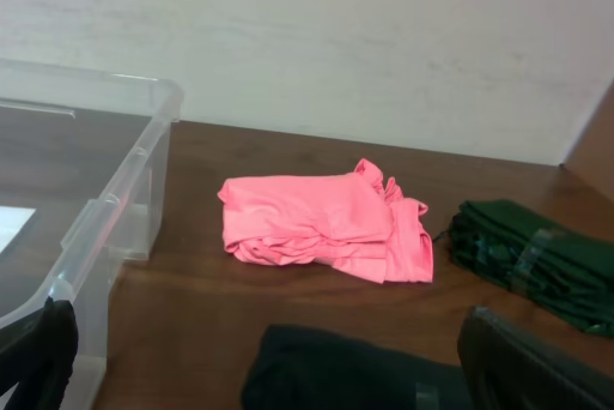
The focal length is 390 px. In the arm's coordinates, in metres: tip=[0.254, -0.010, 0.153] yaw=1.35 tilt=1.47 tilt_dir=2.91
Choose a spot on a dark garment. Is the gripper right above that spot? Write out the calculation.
Dark garment: at (320, 369)
Spot straight below the gripper: below the image
Error right in the image ≈ 0.046 m
Error up in the image ≈ 0.094 m
Image right, in the arm's axes = (cos(yaw), sin(yaw)) = (cos(1.35), sin(1.35)) = (0.219, 0.976)
Image up, in the arm's axes = (-sin(yaw), cos(yaw)) = (-0.976, 0.219)
Move = error right × image right + error up × image up = 0.046 × (0.219, 0.976) + 0.094 × (-0.976, 0.219) = (-0.082, 0.065) m
Goal = tip + move = (0.254, -0.010) + (-0.082, 0.065) = (0.172, 0.055) m
Length of the move = √((-0.082)² + 0.065²) = 0.105 m
Lined up (within 0.02 m)? 0.105 ≥ 0.02, so no
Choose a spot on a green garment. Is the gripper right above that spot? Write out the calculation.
Green garment: at (585, 276)
Spot straight below the gripper: below the image
Error right in the image ≈ 0.284 m
Error up in the image ≈ 0.187 m
Image right, in the arm's axes = (cos(yaw), sin(yaw)) = (cos(1.35), sin(1.35)) = (0.219, 0.976)
Image up, in the arm's axes = (-sin(yaw), cos(yaw)) = (-0.976, 0.219)
Move = error right × image right + error up × image up = 0.284 × (0.219, 0.976) + 0.187 × (-0.976, 0.219) = (-0.120, 0.318) m
Goal = tip + move = (0.254, -0.010) + (-0.120, 0.318) = (0.134, 0.308) m
Length of the move = √((-0.120)² + 0.318²) = 0.340 m
Lined up (within 0.02 m)? 0.340 ≥ 0.02, so no
